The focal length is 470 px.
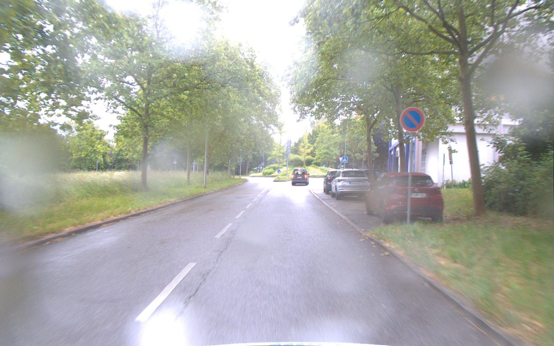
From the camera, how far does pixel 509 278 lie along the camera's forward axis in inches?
229

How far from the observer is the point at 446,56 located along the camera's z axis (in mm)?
16545

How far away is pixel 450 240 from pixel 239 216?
26.4 ft

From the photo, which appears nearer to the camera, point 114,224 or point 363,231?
point 363,231

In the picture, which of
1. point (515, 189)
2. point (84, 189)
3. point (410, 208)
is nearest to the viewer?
point (410, 208)

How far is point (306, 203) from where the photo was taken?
21.3 m

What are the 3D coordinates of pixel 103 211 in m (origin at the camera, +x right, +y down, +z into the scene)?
(-5.84, 1.28, 15.24)

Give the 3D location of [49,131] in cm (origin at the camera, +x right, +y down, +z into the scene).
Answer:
(-894, -142, 1793)

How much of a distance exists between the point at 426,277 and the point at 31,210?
1145 cm

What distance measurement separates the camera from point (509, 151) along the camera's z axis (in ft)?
67.6

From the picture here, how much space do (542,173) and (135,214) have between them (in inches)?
568

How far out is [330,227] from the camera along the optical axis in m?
12.4

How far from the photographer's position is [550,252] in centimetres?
743

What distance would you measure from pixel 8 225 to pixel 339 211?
416 inches

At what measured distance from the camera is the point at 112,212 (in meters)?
14.3

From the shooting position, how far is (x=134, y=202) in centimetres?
1775

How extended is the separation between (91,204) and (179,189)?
13068mm

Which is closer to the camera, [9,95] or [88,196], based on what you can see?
[9,95]

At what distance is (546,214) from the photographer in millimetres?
15416

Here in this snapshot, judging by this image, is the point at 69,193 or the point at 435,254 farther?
the point at 69,193

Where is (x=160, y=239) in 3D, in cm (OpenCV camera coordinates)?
(-266, 146, 1026)

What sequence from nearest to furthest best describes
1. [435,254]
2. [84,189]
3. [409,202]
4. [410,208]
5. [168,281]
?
[168,281]
[435,254]
[410,208]
[409,202]
[84,189]

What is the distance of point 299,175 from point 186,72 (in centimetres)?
2838
